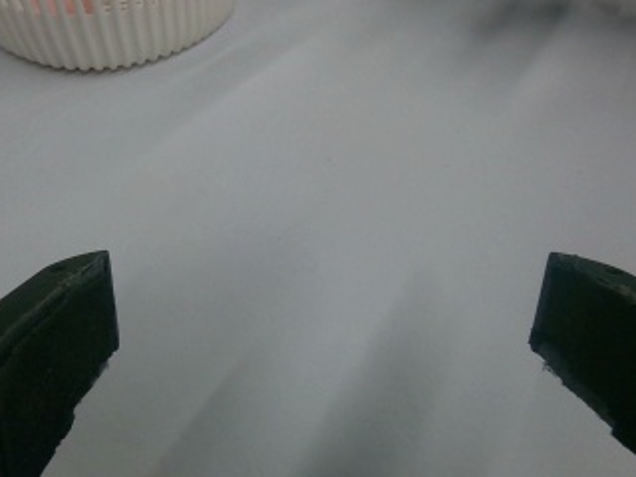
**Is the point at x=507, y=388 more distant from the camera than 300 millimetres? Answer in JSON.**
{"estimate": false}

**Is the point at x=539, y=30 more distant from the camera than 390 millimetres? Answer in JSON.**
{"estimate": false}

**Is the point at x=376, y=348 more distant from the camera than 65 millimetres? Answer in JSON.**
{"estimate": true}

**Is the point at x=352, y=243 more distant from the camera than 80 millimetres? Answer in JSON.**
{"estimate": true}

